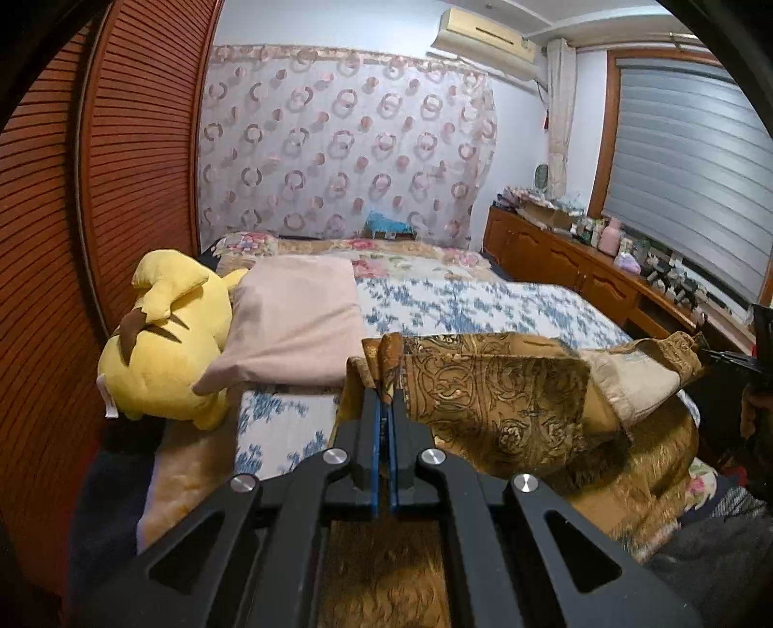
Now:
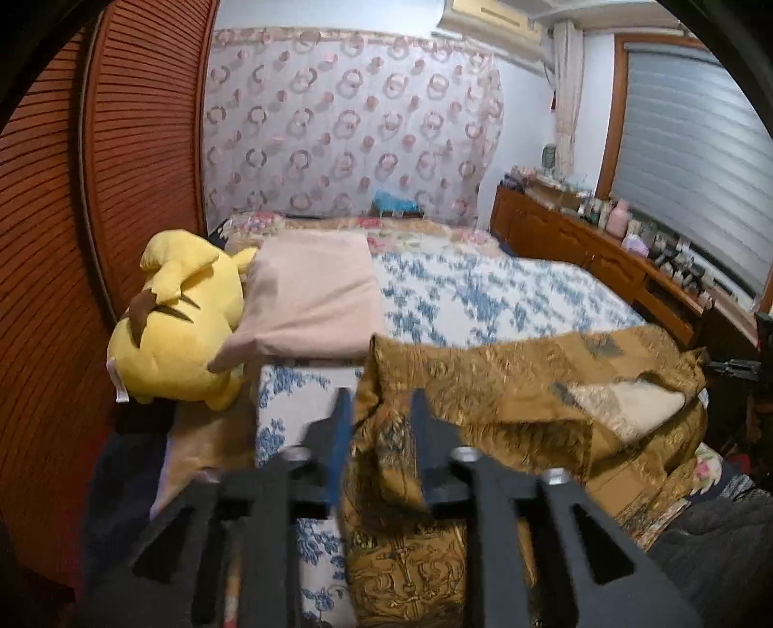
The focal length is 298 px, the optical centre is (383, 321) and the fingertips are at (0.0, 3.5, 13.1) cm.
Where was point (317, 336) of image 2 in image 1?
[297, 363]
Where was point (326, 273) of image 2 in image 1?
[309, 299]
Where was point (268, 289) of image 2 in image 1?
[251, 315]
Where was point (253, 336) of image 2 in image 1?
[235, 362]
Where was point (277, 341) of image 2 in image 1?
[258, 368]
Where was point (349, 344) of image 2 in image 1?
[328, 372]
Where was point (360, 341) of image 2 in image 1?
[338, 369]
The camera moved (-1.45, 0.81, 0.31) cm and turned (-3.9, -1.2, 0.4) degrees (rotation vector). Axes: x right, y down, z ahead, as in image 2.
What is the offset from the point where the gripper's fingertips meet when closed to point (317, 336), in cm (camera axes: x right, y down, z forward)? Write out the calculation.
Match in image 1: (297, 363)
Lens distortion: too large to triangulate
Estimated depth ≈ 27.2 cm
Right of the camera = (x - centre x) * depth / focal length = (317 - 383) * 27.2 / 298 = -6.0 cm
Down from the camera = (y - centre y) * depth / focal length = (336 - 321) * 27.2 / 298 = 1.4 cm
From the fingertips = (right, down, depth) - fingertips = (-6.0, 1.4, 27.2) - (0.0, 3.5, 13.1) = (-6.0, -2.1, 14.1) cm
Would closing now pinch that exact spot? no
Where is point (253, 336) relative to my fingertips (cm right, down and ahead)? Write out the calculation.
Match in image 1: (235, 362)
Lens distortion: small
Without the rotation = (235, 362) rotated by (3.9, 1.2, -0.4) degrees = (244, 342)
Shift in x = 244 - 253 = -9 px, too small to triangulate
Estimated depth ≈ 26.0 cm
Right of the camera ≈ -12.1 cm
Down from the camera ≈ 1.4 cm
From the fingertips = (right, down, depth) - fingertips = (-12.1, 1.4, 26.0) - (0.0, 3.5, 13.1) = (-12.1, -2.1, 12.9) cm
Would closing now pinch that exact spot? no
